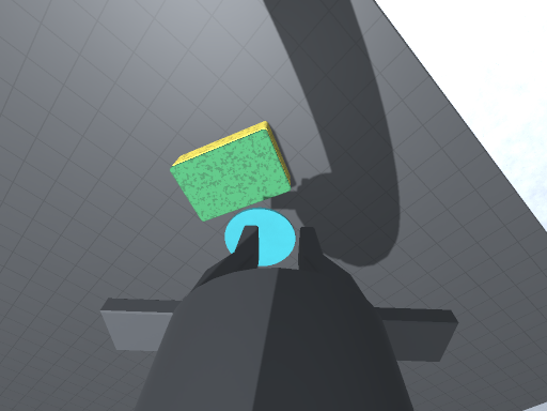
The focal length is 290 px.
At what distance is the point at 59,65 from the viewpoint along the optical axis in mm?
274

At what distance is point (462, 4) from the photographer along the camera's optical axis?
2.829ft

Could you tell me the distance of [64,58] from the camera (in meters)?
0.271

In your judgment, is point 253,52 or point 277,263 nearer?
point 253,52

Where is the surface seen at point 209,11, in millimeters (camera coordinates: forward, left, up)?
(251, 55, 167)

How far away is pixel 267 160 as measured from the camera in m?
0.281

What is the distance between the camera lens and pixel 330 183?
332mm

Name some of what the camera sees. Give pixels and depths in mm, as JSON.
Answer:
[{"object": "coaster", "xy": [270, 233], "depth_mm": 363}, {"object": "sponge", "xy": [233, 172], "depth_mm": 288}]

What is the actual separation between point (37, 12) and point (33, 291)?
0.371m

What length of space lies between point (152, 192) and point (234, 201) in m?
0.108

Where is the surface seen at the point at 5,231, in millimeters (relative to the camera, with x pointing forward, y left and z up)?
(372, 342, -33)

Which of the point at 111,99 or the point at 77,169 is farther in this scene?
the point at 77,169

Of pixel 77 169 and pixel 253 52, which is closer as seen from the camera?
pixel 253 52

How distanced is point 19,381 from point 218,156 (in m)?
0.626

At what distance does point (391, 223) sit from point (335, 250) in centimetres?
7.7

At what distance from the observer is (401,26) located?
35.09 inches

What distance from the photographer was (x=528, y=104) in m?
1.000

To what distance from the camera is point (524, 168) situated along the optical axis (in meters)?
1.118
